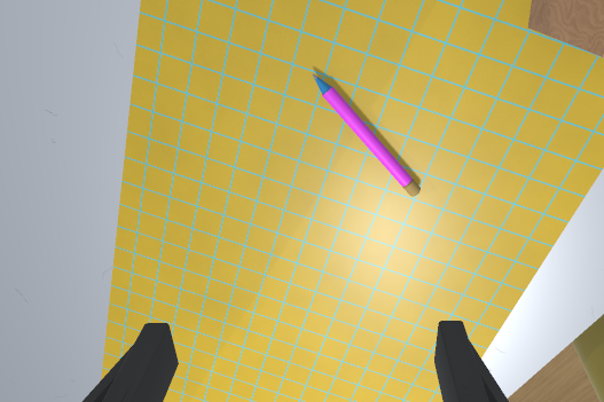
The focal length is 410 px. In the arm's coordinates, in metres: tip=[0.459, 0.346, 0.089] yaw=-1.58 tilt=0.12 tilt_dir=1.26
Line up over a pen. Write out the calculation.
Pen: at (368, 136)
Spot straight below the gripper: (357, 135)
Gap right in the image: about 0.006 m
Gap up in the image: about 0.000 m
Image right, in the arm's axes = (cos(yaw), sin(yaw)) = (cos(-1.58), sin(-1.58)) = (-0.009, -1.000)
Image up, in the arm's axes = (-sin(yaw), cos(yaw)) = (1.000, -0.009)
Move = gap right * image right + gap up * image up = 0.006 * (-0.009, -1.000) + 0.000 * (1.000, -0.009) = (0.000, -0.006) m
Goal = tip + move = (0.459, 0.346) + (0.000, -0.006) = (0.459, 0.340) m
Length of the move = sqrt(0.000^2 + (-0.006)^2) = 0.006 m
Lined up already (within 0.02 m)? 0.006 < 0.02, so yes
